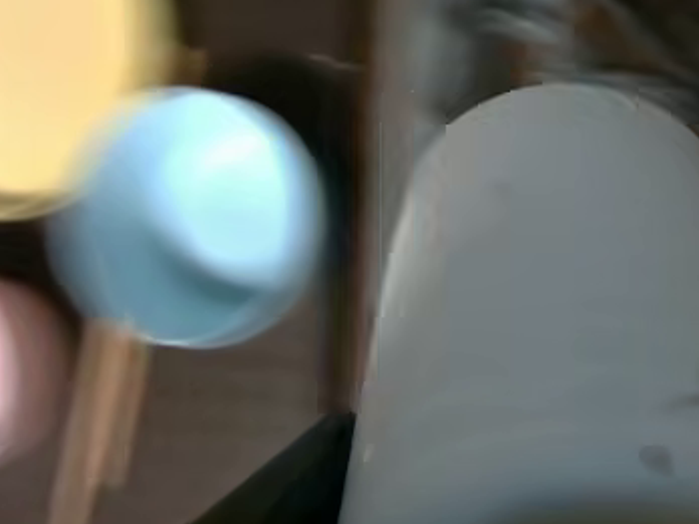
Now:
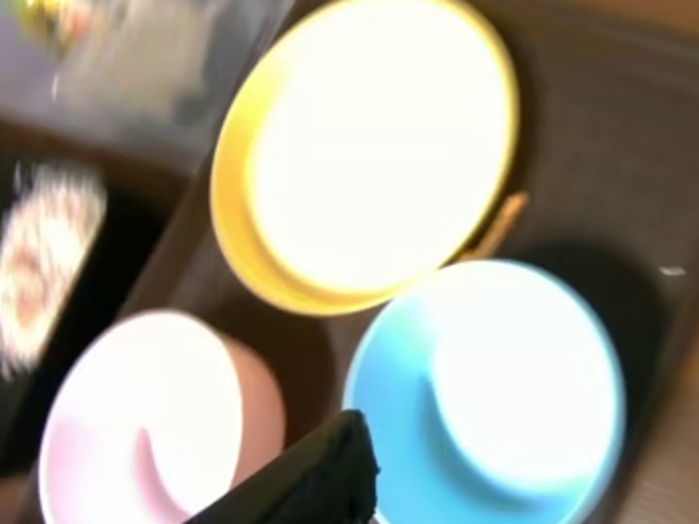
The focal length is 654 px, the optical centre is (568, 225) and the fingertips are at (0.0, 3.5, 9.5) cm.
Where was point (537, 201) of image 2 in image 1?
[213, 50]
